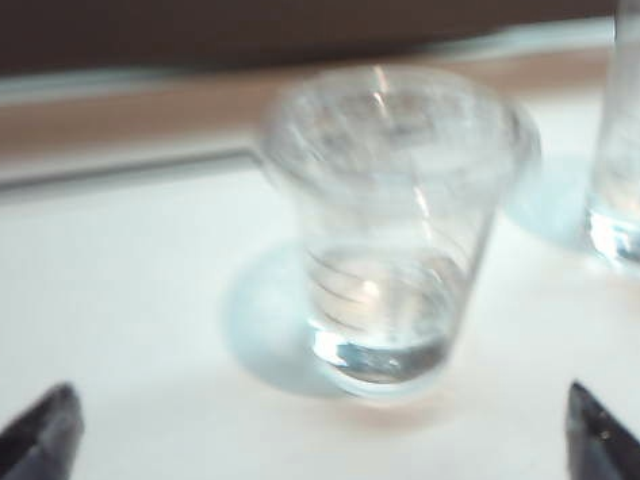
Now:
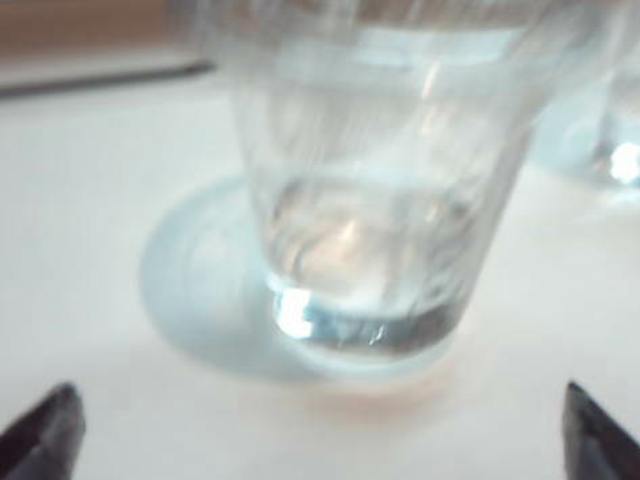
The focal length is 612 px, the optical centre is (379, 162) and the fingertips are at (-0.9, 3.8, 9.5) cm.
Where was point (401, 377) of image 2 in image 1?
[405, 396]
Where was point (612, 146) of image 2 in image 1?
[592, 220]
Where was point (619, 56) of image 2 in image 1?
[597, 141]
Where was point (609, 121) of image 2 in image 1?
[589, 198]
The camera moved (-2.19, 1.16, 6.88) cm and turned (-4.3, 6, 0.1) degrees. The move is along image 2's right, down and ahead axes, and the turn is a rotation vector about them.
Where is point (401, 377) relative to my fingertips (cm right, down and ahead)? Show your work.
Match in image 1: (405, 396)
Lens distortion: small
Corrected for the turn = (405, 396) rotated by (4.3, -6, -0.1) degrees = (341, 345)
Shift in x = 341 - 401 = -60 px
Pixels from centre = 341 - 379 = -38 px
Depth = (focal length * move right - pixels from centre * move ahead) / shift = (612 * (-2.19) - (-38) * 6.88) / (-60) = (-1340.28 - (-261.44)) / (-60) = -1078.84 / (-60) = 18.0 cm
Right of the camera = (x - centre x) * depth / focal length = (401 - 379) * 18.0 / 612 = 0.6 cm
Down from the camera = (y - centre y) * depth / focal length = (377 - 162) * 18.0 / 612 = 6.3 cm
From the fingertips = (right, down, depth) - fingertips = (0.6, 6.3, 18.0) - (-0.9, 3.8, 9.5) = (1.5, 2.5, 8.5) cm
Between the fingers? no
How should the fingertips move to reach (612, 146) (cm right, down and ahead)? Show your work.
Match in image 1: (592, 220)
Lens distortion: small
Corrected for the turn = (592, 220) rotated by (4.3, -6, -0.1) degrees = (522, 173)
Shift in x = 522 - 612 = -90 px
Pixels from centre = 522 - 379 = 143 px
Depth = (focal length * move right - pixels from centre * move ahead) / shift = (612 * (-2.19) - 143 * 6.88) / (-90) = (-1340.28 - 983.84) / (-90) = -2324.12 / (-90) = 25.8 cm
Right of the camera = (x - centre x) * depth / focal length = (612 - 379) * 25.8 / 612 = 9.8 cm
Down from the camera = (y - centre y) * depth / focal length = (146 - 162) * 25.8 / 612 = -0.7 cm
From the fingertips = (right, down, depth) - fingertips = (9.8, -0.7, 25.8) - (-0.9, 3.8, 9.5) = (10.7, -4.5, 16.3) cm
Between the fingers? no
